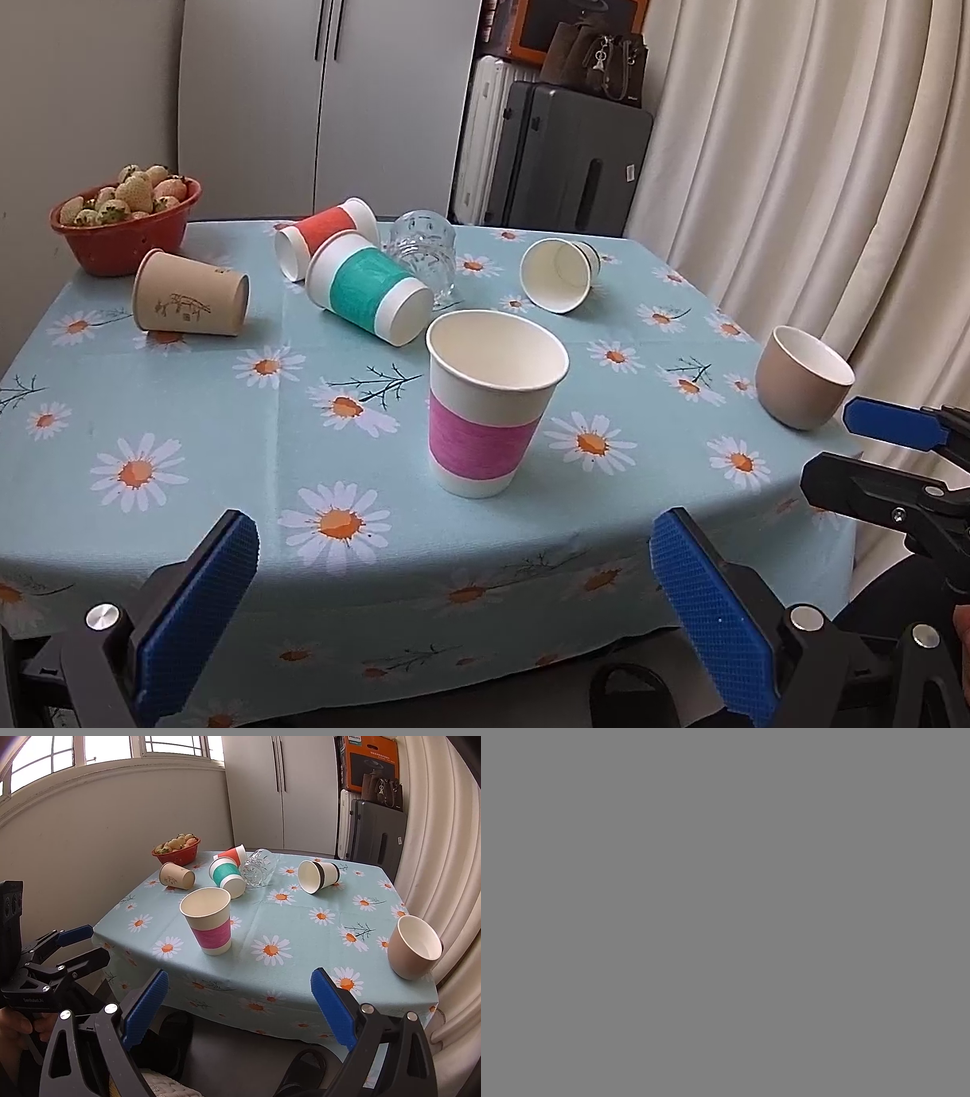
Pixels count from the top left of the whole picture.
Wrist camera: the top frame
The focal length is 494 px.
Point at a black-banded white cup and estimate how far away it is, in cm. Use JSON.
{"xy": [561, 273], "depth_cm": 48.2}
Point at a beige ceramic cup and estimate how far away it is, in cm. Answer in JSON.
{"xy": [802, 378], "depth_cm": 35.7}
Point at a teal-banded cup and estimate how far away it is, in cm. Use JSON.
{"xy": [369, 288], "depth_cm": 37.3}
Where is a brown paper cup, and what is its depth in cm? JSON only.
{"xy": [191, 305], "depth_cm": 33.9}
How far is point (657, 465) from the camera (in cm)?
33.1
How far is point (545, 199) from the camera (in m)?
1.316
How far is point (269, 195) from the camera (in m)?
1.561
